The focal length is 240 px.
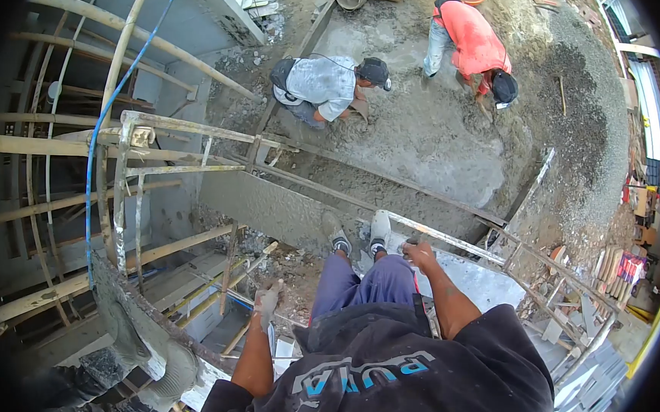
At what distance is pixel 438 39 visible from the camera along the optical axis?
118.4 centimetres

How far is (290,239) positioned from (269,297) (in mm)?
805

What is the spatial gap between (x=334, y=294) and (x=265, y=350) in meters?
0.29

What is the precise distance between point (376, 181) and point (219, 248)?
206.2 centimetres

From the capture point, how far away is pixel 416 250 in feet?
1.97

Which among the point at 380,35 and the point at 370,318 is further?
the point at 380,35

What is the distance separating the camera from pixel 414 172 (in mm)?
1930

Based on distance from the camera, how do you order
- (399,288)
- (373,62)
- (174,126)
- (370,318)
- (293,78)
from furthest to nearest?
1. (293,78)
2. (373,62)
3. (174,126)
4. (399,288)
5. (370,318)

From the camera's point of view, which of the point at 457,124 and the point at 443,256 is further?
the point at 457,124

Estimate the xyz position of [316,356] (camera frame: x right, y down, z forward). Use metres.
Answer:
(-0.017, 0.200, 0.263)

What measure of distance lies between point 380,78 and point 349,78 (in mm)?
185

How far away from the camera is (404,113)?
1.90 meters

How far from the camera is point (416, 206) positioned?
6.941ft

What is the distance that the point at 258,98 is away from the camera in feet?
7.36

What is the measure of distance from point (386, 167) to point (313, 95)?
2.995 feet

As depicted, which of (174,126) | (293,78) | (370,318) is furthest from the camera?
(293,78)

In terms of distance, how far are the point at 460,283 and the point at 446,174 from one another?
1045 mm

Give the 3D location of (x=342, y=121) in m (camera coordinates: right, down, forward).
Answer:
(0.105, -0.714, 1.885)

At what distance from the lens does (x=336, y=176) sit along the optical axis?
2.22 metres

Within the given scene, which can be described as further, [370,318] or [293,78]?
[293,78]

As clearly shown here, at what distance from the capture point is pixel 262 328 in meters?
0.49

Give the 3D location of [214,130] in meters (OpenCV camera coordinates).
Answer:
(-0.538, -0.346, 0.950)

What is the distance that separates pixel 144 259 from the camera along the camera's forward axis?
41.50 inches
